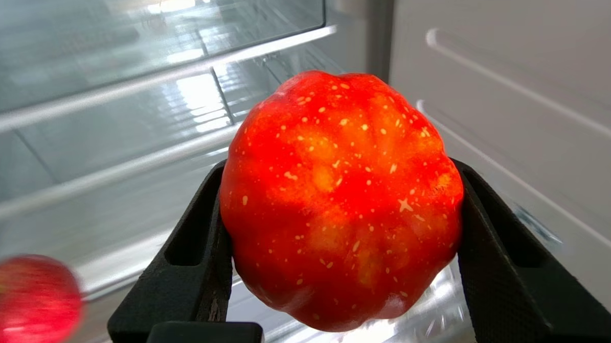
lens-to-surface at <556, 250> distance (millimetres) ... 196
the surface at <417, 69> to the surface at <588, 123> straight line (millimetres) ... 120
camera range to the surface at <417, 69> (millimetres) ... 247
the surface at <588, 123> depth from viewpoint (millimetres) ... 152
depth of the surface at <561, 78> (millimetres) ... 155
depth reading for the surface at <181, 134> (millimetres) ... 434
